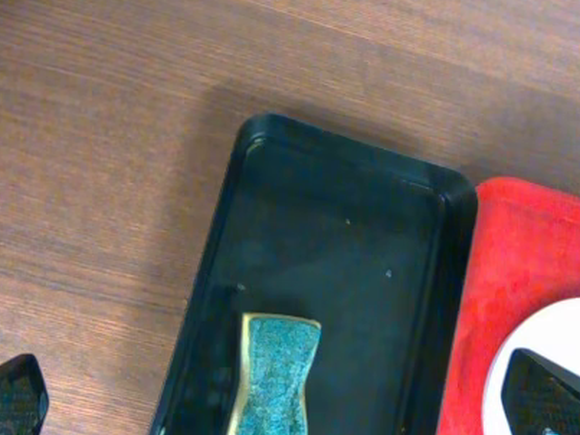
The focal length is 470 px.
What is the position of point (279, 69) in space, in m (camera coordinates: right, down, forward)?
(-0.009, -0.124, 0.390)

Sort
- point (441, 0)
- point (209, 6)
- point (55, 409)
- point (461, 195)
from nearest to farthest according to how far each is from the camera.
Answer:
point (55, 409), point (461, 195), point (209, 6), point (441, 0)

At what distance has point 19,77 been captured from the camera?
0.354 meters

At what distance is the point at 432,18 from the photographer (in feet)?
1.393

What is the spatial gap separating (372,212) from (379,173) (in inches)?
1.26

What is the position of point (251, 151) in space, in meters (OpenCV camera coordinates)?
(-0.031, -0.052, 0.368)

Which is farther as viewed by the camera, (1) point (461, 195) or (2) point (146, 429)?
(1) point (461, 195)

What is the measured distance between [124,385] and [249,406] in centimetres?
9.2

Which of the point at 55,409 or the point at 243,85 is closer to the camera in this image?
the point at 55,409

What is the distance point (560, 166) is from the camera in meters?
0.419

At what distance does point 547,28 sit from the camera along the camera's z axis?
1.454 feet

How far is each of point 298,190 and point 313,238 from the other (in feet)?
0.128

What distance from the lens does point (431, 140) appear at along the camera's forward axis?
1.320 ft

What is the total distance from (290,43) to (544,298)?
0.988 ft

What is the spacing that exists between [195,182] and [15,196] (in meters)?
0.132

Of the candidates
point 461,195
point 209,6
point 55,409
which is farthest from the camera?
point 209,6

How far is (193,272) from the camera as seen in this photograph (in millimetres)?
350

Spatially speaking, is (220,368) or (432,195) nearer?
(220,368)

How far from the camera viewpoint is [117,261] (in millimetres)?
342

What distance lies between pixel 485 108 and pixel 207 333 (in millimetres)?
305

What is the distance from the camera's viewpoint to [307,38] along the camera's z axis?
0.400 metres

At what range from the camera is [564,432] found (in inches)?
3.08

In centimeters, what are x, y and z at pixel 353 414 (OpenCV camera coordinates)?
(4.7, 14.6, 34.8)
